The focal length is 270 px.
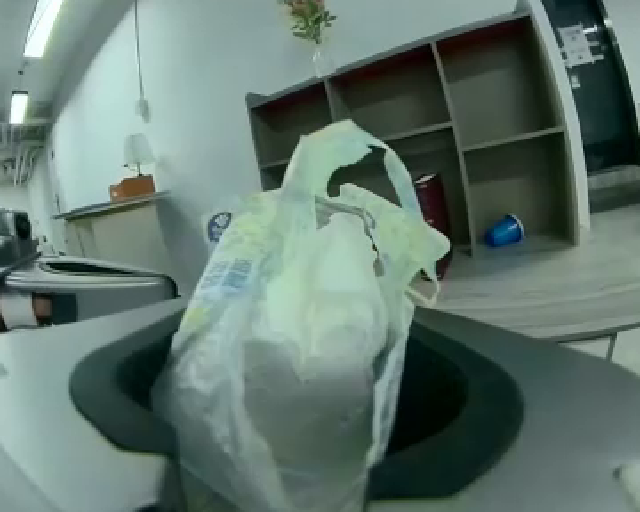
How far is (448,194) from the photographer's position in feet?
2.451

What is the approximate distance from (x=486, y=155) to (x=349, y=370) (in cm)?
79.6

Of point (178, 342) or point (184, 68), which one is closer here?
point (178, 342)

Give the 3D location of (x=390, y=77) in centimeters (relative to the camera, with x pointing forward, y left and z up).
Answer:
(67.7, -22.7, 52.3)

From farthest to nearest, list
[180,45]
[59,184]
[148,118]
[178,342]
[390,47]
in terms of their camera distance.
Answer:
[59,184] > [148,118] > [180,45] > [390,47] > [178,342]

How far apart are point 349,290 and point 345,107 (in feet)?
2.668

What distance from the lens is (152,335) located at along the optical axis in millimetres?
66

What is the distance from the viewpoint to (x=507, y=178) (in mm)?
656

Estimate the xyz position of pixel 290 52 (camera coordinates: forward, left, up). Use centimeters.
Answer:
(77.2, 9.8, 72.2)

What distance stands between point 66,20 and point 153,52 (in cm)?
149.1

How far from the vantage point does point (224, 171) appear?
112.2cm

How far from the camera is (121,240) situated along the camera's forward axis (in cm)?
98.2

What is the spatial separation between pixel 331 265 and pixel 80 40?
3.436 m

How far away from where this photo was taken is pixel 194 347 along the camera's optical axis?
0.071 m

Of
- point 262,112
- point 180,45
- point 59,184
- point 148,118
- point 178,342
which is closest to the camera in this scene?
point 178,342

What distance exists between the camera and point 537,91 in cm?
51.8

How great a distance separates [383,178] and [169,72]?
1278mm

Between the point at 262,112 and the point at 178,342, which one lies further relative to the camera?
the point at 262,112

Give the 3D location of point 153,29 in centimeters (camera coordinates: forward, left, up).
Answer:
(102.6, 100.0, 128.1)

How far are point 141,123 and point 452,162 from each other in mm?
1736

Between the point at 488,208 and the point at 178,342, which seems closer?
the point at 178,342

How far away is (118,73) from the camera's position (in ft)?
4.328

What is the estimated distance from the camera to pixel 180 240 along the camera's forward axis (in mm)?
1473
